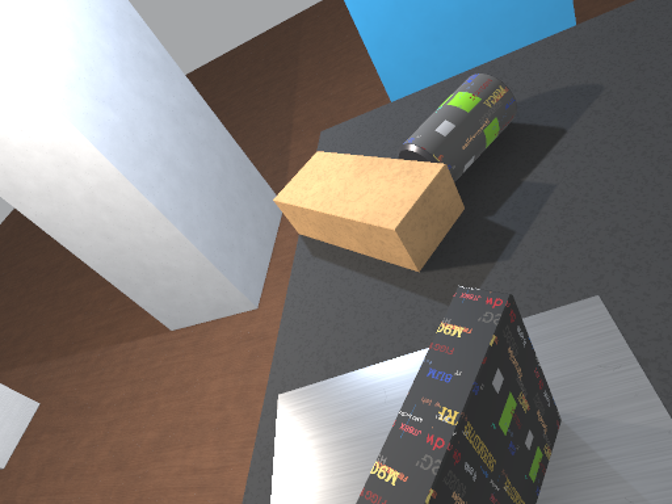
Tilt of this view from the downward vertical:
52 degrees
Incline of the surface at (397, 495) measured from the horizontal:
0 degrees
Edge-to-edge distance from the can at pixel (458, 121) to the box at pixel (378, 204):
0.7 centimeters
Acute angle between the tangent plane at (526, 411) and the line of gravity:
0 degrees
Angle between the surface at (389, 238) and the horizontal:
90 degrees
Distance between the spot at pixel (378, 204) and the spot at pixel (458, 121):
12.0 centimeters
